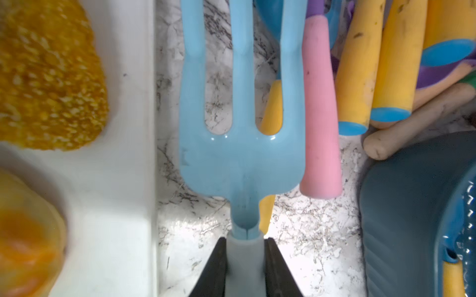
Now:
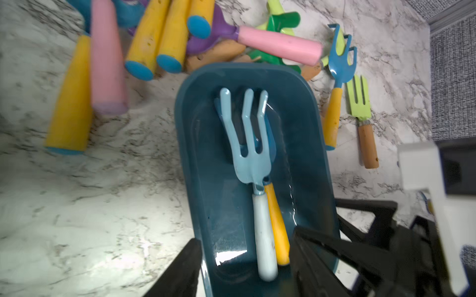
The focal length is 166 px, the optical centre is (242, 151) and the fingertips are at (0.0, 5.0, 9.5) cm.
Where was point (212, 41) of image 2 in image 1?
[447, 71]
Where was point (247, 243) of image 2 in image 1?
out of view
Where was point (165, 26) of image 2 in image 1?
[390, 53]
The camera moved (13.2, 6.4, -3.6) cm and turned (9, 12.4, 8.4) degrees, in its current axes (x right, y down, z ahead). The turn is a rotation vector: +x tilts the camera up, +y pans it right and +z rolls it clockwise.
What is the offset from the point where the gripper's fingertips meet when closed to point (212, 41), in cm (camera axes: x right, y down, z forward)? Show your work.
Match in image 1: (447, 71)
Lens distortion: small
Corrected for the turn = (447, 71) rotated by (-9, -12.4, -8.4) degrees = (358, 93)
Disparity in x = 358 − 212 = 146 px
Pixels from centre = 358 − 242 = 116 px
Depth = (focal length × move right − pixels from centre × move ahead) ÷ disparity = (166 × 13.2 − 116 × (-3.6)) ÷ 146 = (2191.2 − (-417.6)) ÷ 146 = 2608.8 ÷ 146 = 17.9 cm
Right of the camera ≈ -3.2 cm
Down from the camera ≈ -11.1 cm
Offset = (right, down, depth) − fingertips = (-3.2, -11.1, 17.9) − (0.0, 5.0, 9.5) = (-3.2, -16.1, 8.4) cm
Between the fingers? no
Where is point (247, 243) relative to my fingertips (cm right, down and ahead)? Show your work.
Match in image 1: out of view, so can't triangulate
Estimated depth ≈ 20.8 cm
Right of the camera ≈ 0.6 cm
Down from the camera ≈ 10.9 cm
Offset = (right, down, depth) − fingertips = (0.6, 10.9, 20.8) − (0.0, 5.0, 9.5) = (0.6, 5.9, 11.3) cm
Between the fingers? no
